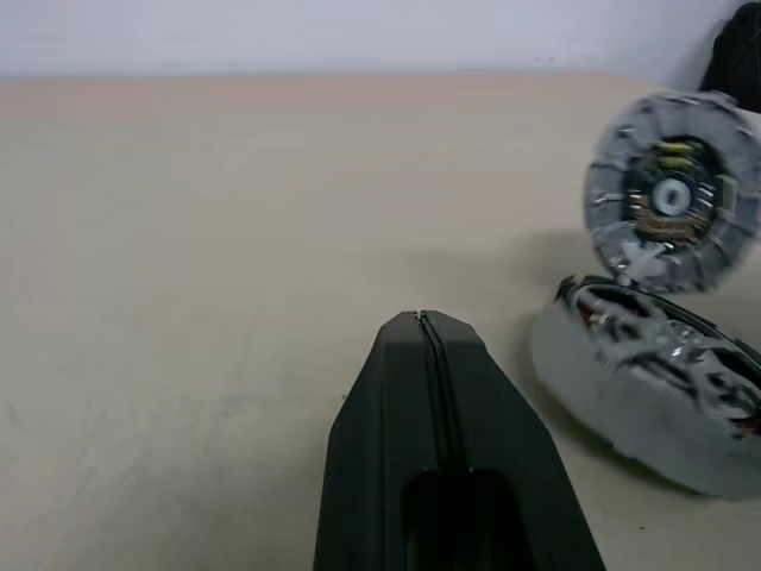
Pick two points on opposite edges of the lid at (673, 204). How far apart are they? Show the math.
True span ≈ 7.2 cm
Endpoints: (673, 93), (673, 292)
Span in pixels = 292 − 93 = 199 px
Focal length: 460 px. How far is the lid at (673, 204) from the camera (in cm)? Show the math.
Depth = focal length × true span / span in pixels = 460 × 7.2 / 199 = 16.6 cm
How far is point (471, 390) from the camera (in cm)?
6.7
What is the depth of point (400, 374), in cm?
7.1
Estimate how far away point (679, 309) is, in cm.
15.9
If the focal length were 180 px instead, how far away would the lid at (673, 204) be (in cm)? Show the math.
Depth = focal length × true span / span in pixels = 180 × 7.2 / 199 = 6.5 cm
